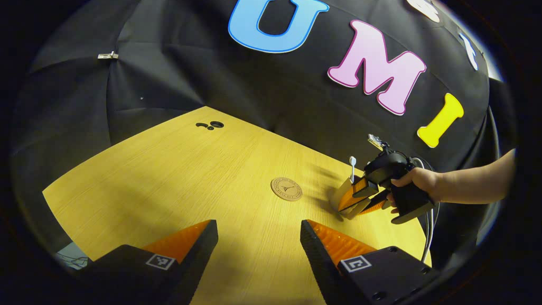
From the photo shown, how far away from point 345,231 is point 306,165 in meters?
0.30

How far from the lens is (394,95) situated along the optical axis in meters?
0.49

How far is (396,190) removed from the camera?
0.859ft

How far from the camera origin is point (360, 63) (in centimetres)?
46.4

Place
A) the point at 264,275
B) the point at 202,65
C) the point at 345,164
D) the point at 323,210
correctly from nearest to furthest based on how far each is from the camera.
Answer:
the point at 264,275, the point at 323,210, the point at 202,65, the point at 345,164

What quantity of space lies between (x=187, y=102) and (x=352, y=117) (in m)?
0.69

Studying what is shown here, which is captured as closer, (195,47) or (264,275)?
(264,275)

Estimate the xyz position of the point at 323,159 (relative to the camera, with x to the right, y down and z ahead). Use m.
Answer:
(0.220, 0.036, 0.690)

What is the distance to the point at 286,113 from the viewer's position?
660mm

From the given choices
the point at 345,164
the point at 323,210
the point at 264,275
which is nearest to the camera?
the point at 264,275

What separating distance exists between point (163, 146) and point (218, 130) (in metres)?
0.22

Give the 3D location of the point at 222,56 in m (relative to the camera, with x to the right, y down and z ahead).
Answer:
(-0.184, -0.423, 0.542)

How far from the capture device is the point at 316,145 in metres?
0.72

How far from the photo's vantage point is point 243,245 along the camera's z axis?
0.25 m

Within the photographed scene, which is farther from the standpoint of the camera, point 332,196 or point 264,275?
point 332,196

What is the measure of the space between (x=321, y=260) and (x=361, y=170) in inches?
30.37

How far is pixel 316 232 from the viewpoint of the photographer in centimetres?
12.5

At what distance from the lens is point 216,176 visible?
379 millimetres

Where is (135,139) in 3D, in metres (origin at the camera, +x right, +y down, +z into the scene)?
(-0.372, -0.039, 0.356)

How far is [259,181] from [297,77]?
0.43 metres

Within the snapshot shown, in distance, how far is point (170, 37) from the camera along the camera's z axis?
0.45 metres

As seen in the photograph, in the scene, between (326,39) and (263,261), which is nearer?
(263,261)

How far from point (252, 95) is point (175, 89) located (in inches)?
13.50
